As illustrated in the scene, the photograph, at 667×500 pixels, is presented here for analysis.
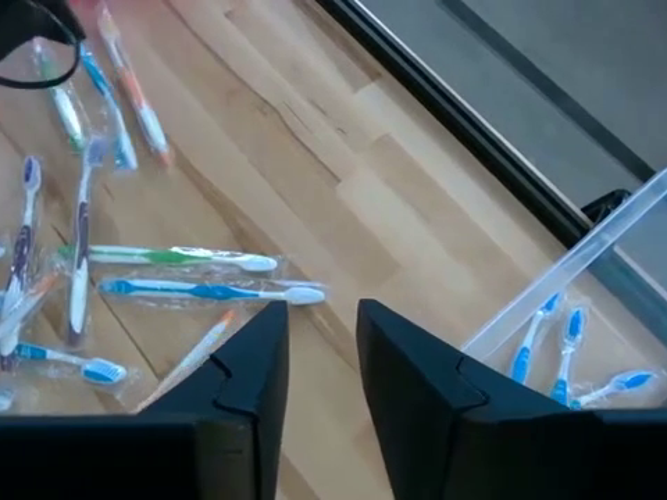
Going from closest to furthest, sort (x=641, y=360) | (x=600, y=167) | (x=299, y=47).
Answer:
(x=641, y=360) → (x=299, y=47) → (x=600, y=167)

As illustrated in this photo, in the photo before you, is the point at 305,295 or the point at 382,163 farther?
the point at 382,163

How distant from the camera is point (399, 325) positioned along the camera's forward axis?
91mm

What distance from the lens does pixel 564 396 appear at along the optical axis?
1.249 ft

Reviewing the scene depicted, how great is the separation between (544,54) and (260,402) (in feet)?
6.548

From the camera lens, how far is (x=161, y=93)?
42.8 cm

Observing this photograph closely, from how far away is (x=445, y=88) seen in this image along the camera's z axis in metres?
0.467

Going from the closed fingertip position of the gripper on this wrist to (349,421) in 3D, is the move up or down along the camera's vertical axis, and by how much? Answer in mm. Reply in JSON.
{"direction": "down", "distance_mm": 117}

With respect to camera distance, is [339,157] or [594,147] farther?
[594,147]

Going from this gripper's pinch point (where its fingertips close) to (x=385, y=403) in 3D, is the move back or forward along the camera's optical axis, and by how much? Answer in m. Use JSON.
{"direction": "back", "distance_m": 0.021}

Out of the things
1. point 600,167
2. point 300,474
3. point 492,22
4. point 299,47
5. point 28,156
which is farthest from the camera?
point 492,22

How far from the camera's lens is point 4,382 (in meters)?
0.315

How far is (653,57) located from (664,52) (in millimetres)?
59

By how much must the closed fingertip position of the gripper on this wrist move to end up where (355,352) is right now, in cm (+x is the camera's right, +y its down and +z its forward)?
(1.7, 6.6, 26.7)

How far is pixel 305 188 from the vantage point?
42.0cm

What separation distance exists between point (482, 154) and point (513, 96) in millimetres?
1354

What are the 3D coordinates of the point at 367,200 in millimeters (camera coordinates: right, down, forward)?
(30, -46, 427)

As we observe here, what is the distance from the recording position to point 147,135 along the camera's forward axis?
16.09 inches

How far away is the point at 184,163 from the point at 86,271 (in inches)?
5.10

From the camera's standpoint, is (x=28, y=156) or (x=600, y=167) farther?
(x=600, y=167)

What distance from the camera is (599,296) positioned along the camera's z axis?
427 millimetres

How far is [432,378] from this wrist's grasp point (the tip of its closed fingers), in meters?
0.043

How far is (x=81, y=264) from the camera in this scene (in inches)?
13.82

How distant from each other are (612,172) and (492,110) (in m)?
0.443

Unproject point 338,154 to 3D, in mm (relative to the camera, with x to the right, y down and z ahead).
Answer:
(4, -92, 438)

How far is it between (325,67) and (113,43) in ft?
0.717

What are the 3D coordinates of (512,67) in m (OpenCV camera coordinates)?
(0.641, -0.661, 1.690)
